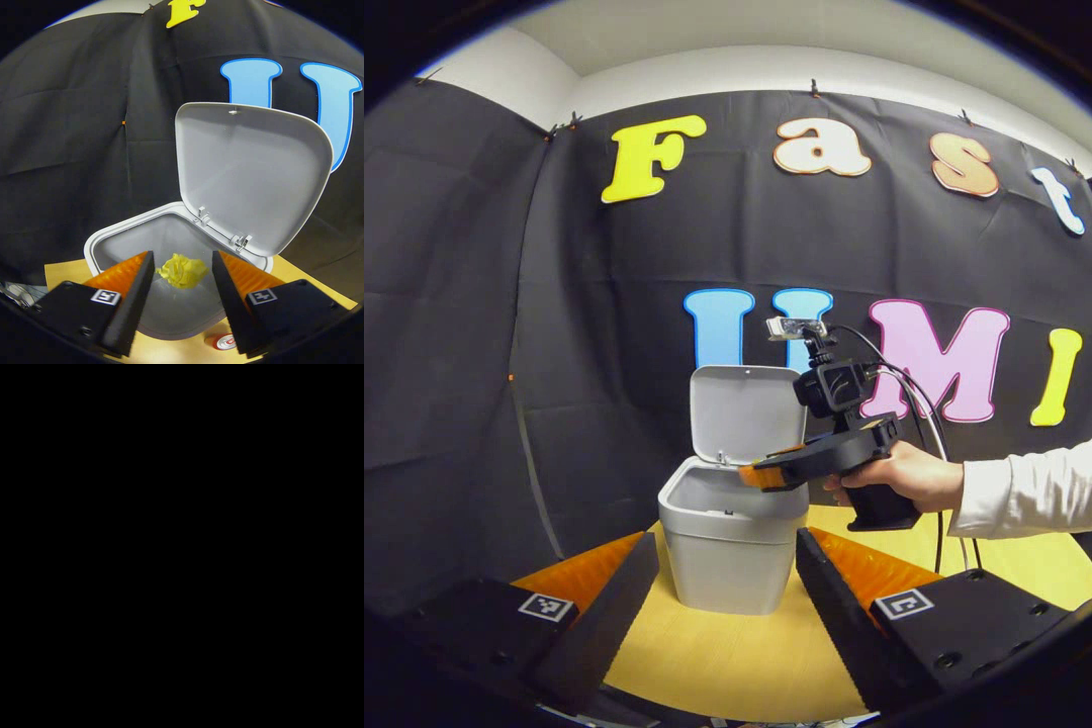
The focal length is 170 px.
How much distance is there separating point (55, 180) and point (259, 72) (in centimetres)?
103.1

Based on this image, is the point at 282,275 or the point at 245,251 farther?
the point at 282,275

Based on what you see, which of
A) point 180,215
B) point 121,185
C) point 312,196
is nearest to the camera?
point 312,196

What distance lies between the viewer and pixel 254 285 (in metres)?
0.075

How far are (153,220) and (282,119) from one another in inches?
10.41

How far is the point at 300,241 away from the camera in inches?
13.66

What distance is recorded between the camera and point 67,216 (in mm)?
824

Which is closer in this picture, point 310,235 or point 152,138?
point 310,235

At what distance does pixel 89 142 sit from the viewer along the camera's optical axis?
2.316 ft

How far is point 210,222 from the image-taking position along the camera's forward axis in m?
0.268

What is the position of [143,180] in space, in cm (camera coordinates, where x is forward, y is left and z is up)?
(89.9, 21.6, 0.9)

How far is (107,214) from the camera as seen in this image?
977 mm

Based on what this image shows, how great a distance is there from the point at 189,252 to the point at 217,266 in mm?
231

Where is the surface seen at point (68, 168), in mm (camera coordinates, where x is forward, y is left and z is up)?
(741, 630, 90)

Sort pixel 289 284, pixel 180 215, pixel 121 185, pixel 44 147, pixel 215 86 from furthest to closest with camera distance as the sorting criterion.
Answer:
1. pixel 121 185
2. pixel 44 147
3. pixel 215 86
4. pixel 180 215
5. pixel 289 284

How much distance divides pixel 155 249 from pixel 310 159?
1.108 feet

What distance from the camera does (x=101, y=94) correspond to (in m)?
0.620

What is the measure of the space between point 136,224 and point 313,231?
1.410 ft

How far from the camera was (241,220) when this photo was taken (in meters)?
0.209

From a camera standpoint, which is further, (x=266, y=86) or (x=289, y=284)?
(x=266, y=86)

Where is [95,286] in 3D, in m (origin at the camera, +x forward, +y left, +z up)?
(0.074, 0.057, -0.078)

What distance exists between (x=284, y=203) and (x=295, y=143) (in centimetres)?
7.1

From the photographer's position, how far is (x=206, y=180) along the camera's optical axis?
246 millimetres
